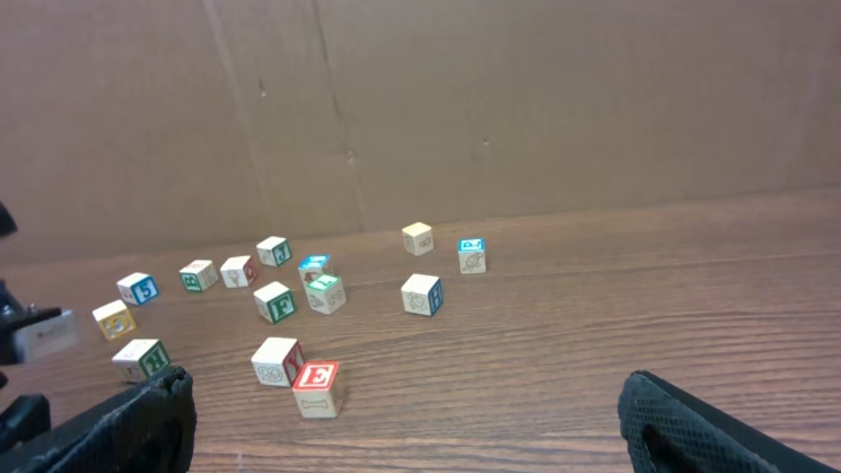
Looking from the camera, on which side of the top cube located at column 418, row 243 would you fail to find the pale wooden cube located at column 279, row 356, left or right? Right.
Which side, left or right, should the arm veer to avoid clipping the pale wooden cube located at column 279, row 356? Right.
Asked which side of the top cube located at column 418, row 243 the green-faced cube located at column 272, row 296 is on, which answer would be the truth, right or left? Left.
